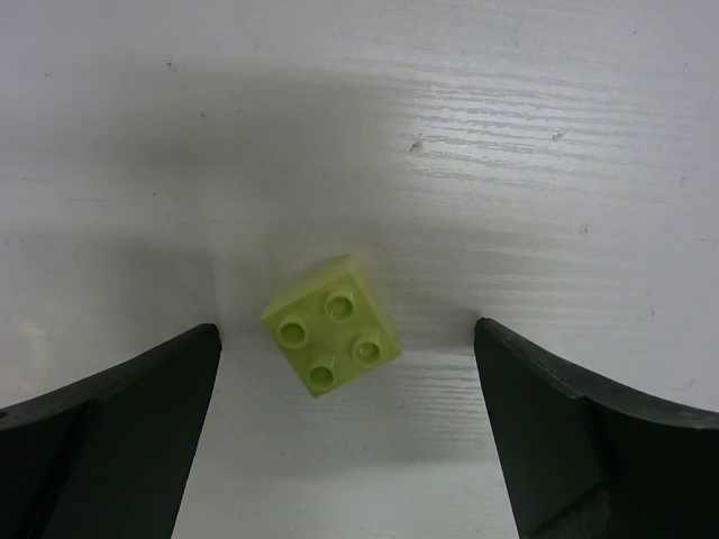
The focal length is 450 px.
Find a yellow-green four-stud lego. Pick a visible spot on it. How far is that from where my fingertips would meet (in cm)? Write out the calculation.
Where the fingertips would meet: at (346, 330), depth: about 14.9 cm
Yellow-green four-stud lego: at (331, 325), depth: about 13.0 cm
Forward = object depth - fingertip depth = 13.0 - 14.9 = -1.9 cm
Right of the fingertips: about -0.3 cm
Down from the fingertips: about -0.4 cm
Distance = sqrt(forward^2 + right^2 + down^2) = sqrt((-1.9)^2 + (-0.3)^2 + (-0.4)^2) = 2.0 cm
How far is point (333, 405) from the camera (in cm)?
16.3
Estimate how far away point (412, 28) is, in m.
0.128
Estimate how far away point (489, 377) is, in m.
0.132
